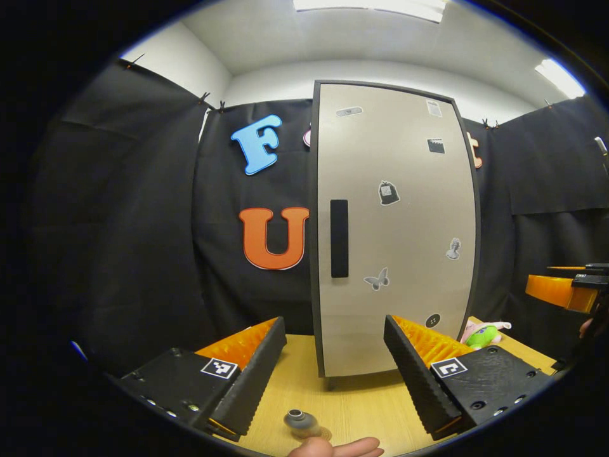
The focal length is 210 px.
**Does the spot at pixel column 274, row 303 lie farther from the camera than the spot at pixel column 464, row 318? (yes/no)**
Yes

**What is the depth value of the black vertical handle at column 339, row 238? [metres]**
Approx. 0.363 m

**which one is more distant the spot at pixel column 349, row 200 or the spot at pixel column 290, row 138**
The spot at pixel column 290, row 138

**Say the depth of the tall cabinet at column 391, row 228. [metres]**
Approx. 0.357 m

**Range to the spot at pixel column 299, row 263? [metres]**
Approx. 0.826 m

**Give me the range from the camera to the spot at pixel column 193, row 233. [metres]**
Approx. 0.873 m

